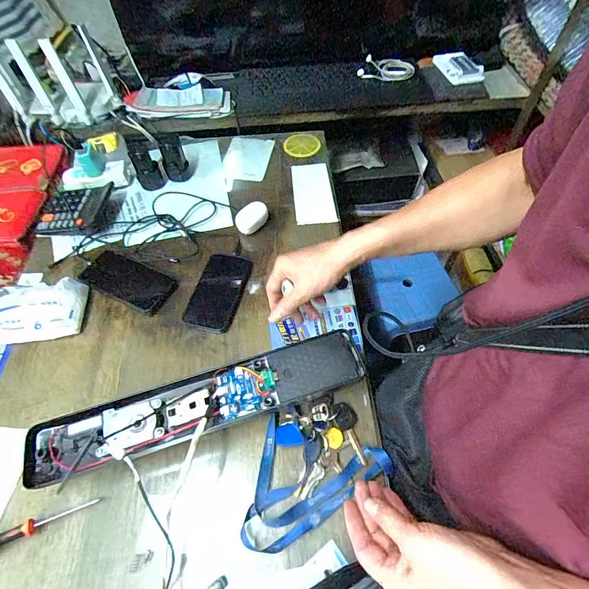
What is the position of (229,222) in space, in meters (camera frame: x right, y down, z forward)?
(-0.128, -0.143, 0.704)

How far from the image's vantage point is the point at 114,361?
21.83 inches

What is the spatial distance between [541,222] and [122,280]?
0.60 m

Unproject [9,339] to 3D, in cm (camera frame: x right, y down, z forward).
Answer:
(-46.7, 7.3, 58.1)

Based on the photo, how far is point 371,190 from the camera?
42.70 inches

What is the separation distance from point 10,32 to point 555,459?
152.3cm

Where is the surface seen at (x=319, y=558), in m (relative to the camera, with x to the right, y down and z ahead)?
(0.028, 0.300, 0.403)

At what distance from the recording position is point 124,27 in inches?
32.83

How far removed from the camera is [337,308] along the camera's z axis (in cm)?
57.8

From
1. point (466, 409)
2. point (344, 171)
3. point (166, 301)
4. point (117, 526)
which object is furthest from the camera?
point (344, 171)

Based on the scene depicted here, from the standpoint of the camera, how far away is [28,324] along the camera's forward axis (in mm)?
579

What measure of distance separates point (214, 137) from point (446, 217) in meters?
0.66

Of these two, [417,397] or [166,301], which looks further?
[166,301]

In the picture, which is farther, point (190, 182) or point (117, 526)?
point (190, 182)

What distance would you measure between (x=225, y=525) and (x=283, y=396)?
17.4cm

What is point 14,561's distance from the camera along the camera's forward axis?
42.1cm

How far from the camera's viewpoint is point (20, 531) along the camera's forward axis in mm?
421

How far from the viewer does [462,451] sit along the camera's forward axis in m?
0.33

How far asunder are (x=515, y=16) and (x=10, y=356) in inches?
55.22

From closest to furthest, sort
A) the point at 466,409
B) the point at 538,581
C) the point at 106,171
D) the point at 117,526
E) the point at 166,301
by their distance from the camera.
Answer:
the point at 538,581, the point at 466,409, the point at 117,526, the point at 166,301, the point at 106,171

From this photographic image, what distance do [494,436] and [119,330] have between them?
0.54 meters

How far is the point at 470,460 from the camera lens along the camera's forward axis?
319mm

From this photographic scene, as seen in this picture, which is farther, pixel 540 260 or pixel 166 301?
pixel 166 301
